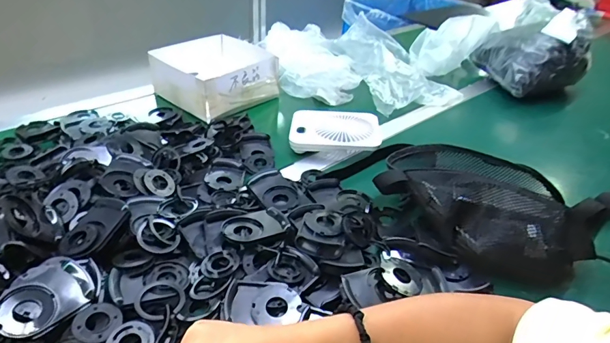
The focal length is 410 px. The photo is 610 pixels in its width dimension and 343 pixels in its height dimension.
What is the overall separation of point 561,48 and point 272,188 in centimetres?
80.7

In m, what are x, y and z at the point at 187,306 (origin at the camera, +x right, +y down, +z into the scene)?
(-0.128, 0.146, 0.441)

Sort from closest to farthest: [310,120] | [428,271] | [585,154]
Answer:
[428,271] < [310,120] < [585,154]

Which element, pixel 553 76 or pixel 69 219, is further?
pixel 553 76

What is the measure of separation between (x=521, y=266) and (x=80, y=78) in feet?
5.802

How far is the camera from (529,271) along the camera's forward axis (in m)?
0.496

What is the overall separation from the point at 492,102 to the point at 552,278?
0.574 m

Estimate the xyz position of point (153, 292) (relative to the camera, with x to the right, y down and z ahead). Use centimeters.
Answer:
(-16.8, 13.4, 45.0)

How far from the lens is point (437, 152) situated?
0.626 metres

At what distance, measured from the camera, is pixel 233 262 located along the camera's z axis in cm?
47.5

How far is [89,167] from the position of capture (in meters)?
0.574

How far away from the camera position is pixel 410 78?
91.0 centimetres

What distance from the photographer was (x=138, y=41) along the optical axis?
1655 mm

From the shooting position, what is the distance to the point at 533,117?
0.941 meters

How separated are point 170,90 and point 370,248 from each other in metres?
0.550

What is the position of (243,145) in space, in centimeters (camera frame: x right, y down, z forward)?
(-11.3, -4.7, 74.4)

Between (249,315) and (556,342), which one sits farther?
(249,315)

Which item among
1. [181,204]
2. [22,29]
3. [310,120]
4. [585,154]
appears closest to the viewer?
[181,204]

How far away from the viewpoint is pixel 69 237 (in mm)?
480

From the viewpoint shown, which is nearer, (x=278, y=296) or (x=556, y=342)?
(x=556, y=342)

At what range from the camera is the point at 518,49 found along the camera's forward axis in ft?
3.242

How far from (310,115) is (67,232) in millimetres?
455

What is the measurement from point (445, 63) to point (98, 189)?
838mm
